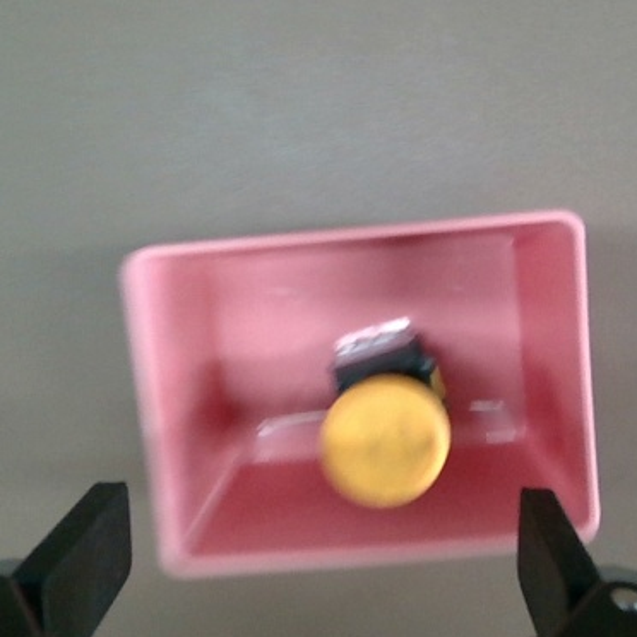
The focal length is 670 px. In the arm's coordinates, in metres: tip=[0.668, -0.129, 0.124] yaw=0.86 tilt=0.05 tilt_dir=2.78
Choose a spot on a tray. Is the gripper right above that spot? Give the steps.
Tray: pixel (190, 382)
Going straight down, the gripper lands at: (339, 451)
Error right in the picture ≈ -0.059 m
Error up in the picture ≈ 0.010 m
Picture right, in the arm's axes = (cos(yaw), sin(yaw)) = (cos(0.86), sin(0.86)) = (0.652, 0.758)
Picture up, in the arm's axes = (-sin(yaw), cos(yaw)) = (-0.758, 0.652)
Move = error right · picture right + error up · picture up = -0.059 · (0.652, 0.758) + 0.010 · (-0.758, 0.652) = (-0.046, -0.038) m
New position = tip + move = (0.668, -0.129) + (-0.046, -0.038) = (0.622, -0.167) m
Distance to move = √((-0.046)² + (-0.038)²) = 0.060 m
Lined up (within 0.02 m)? 0.060 ≥ 0.02, so no
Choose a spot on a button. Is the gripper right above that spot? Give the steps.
Button: pixel (384, 440)
Going straight down, the gripper lands at: (339, 451)
Error right in the picture ≈ 0.013 m
Error up in the picture ≈ 0.003 m
Picture right, in the arm's axes = (cos(yaw), sin(yaw)) = (cos(0.86), sin(0.86)) = (0.652, 0.758)
Picture up, in the arm's axes = (-sin(yaw), cos(yaw)) = (-0.758, 0.652)
Move = error right · picture right + error up · picture up = 0.013 · (0.652, 0.758) + 0.003 · (-0.758, 0.652) = (0.006, 0.012) m
New position = tip + move = (0.668, -0.129) + (0.006, 0.012) = (0.674, -0.117) m
Distance to move = √(0.006² + 0.012²) = 0.013 m
Lined up (within 0.02 m)? 0.013 < 0.02, so yes
